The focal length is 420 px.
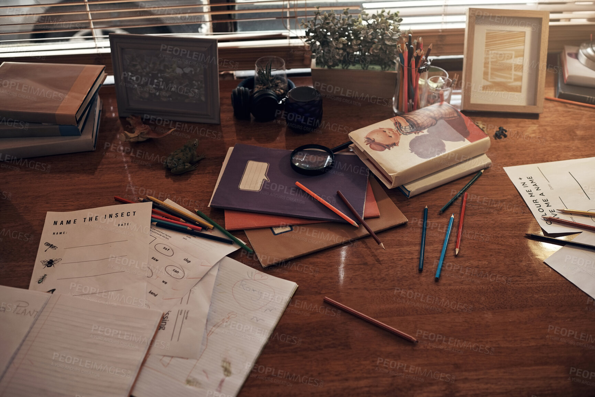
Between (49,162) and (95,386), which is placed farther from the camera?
(49,162)

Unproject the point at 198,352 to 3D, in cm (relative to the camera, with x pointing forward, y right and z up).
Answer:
(74, -17, -27)

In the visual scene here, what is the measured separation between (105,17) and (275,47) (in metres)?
0.59

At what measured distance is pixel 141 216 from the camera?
963 mm

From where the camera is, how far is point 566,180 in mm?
1066

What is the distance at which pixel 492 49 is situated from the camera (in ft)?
4.28

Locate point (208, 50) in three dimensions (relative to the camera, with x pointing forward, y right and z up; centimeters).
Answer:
(117, -25, 41)

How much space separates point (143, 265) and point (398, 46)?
0.93 m

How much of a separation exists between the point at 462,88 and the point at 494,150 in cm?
25

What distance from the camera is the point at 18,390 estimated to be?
0.69 meters

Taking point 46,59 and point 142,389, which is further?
point 46,59

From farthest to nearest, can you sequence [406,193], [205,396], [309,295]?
[406,193]
[309,295]
[205,396]

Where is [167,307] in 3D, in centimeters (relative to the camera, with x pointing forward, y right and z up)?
(80, -25, -21)

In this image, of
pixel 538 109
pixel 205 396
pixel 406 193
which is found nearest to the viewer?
pixel 205 396

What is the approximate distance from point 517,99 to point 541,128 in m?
0.12

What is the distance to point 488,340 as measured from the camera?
2.54 ft

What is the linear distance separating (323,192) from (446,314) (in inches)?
15.3

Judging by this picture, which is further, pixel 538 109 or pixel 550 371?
pixel 538 109

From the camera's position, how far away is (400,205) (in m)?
1.03

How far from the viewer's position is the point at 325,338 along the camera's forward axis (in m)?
0.77

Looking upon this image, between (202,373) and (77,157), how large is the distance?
741 mm

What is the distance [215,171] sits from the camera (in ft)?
3.65

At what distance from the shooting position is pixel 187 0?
1471 millimetres
